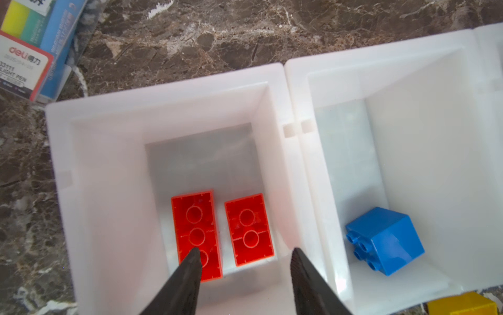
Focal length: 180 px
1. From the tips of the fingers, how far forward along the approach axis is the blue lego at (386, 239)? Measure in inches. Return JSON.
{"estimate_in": 1.4}
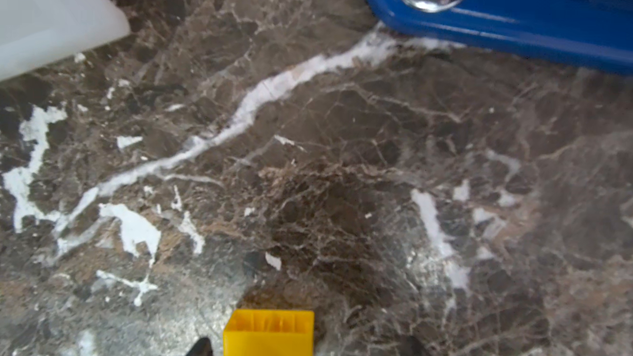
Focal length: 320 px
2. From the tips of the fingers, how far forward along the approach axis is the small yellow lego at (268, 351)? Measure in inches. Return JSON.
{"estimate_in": 0.4}
